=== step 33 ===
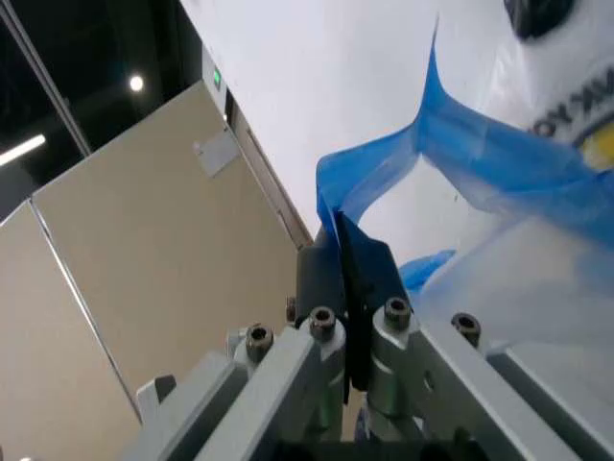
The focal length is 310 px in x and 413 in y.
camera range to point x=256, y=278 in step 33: 2.05 m.
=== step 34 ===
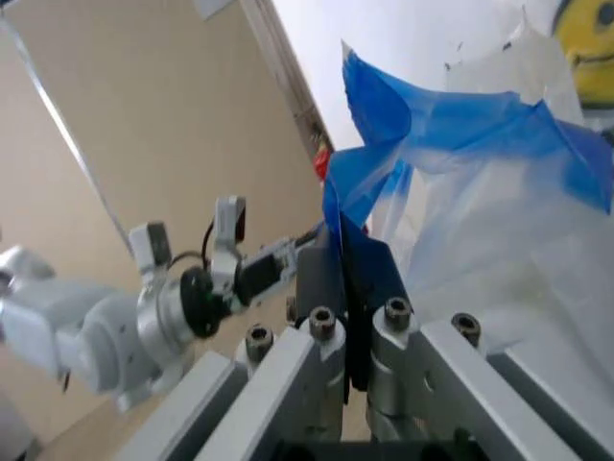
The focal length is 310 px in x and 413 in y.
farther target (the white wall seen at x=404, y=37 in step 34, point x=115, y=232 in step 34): Point x=115, y=232 in step 34.
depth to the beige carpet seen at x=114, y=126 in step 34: 1.87 m.
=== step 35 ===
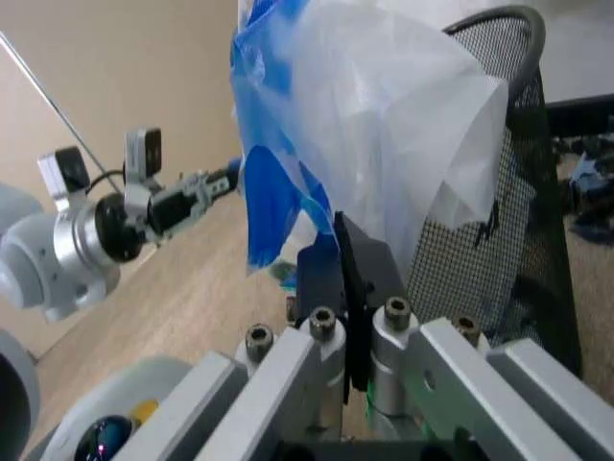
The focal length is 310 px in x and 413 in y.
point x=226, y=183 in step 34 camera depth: 2.02 m.
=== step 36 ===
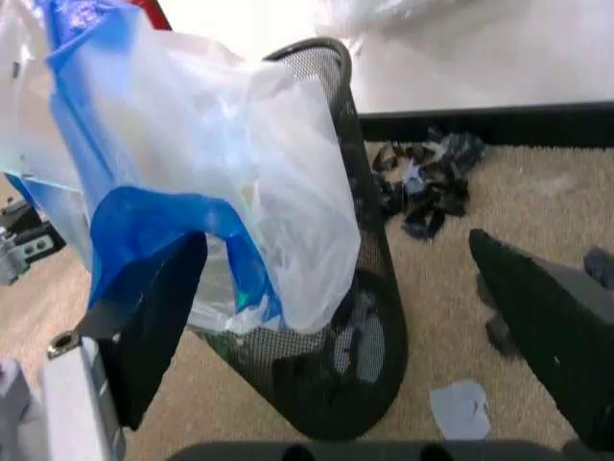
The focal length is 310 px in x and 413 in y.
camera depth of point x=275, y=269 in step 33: 2.08 m.
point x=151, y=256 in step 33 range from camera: 1.96 m.
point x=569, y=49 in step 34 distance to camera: 0.36 m.
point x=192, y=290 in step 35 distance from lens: 1.24 m.
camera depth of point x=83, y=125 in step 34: 1.84 m.
